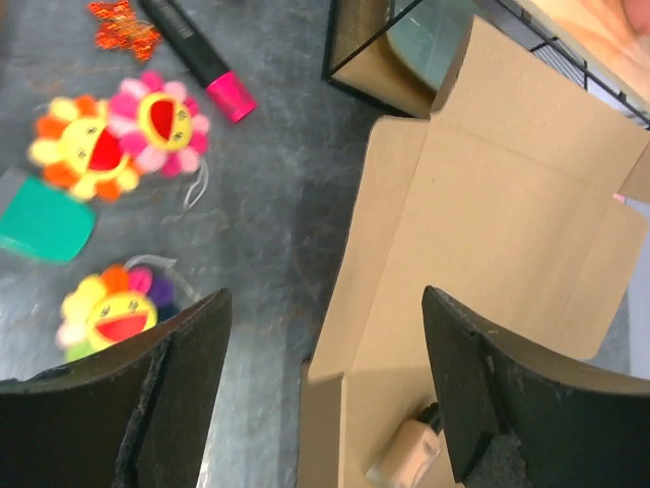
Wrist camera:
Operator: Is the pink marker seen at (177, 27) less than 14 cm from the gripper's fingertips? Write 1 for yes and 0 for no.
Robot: 0
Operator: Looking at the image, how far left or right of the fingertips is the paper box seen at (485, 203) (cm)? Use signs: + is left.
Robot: -11.4
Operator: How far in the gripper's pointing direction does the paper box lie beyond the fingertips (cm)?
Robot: 12.5
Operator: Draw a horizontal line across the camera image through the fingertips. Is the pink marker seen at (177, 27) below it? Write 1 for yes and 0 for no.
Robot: 0
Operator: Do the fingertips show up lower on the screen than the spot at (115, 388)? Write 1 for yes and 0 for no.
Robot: 0
